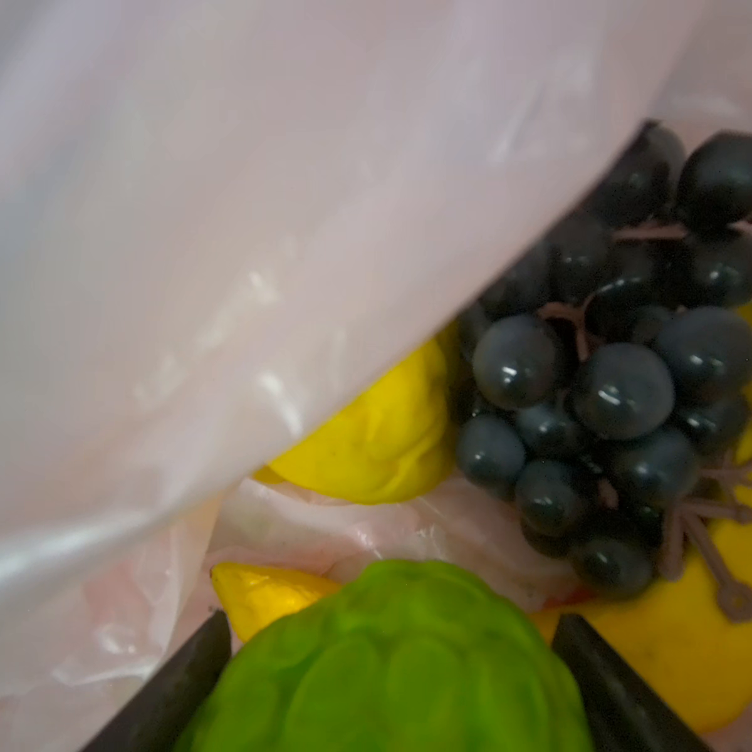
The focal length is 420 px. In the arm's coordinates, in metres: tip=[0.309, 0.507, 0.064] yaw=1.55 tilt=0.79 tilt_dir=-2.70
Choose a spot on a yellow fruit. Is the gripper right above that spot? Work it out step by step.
Yellow fruit: at (378, 452)
Spot straight below the gripper: (389, 638)
Error right in the picture ~ -0.005 m
Error up in the picture ~ 0.039 m
Picture right, in the arm's axes = (cos(yaw), sin(yaw)) = (cos(1.55), sin(1.55)) = (0.021, 1.000)
Picture up, in the arm's axes = (-sin(yaw), cos(yaw)) = (-1.000, 0.021)
Move = error right * picture right + error up * picture up = -0.005 * (0.021, 1.000) + 0.039 * (-1.000, 0.021) = (-0.039, -0.004) m
Target = tip + move = (0.309, 0.507) + (-0.039, -0.004) = (0.270, 0.503) m
Length of the move = sqrt((-0.039)**2 + (-0.004)**2) = 0.039 m
Lined up (within 0.02 m)? 0.039 >= 0.02, so no
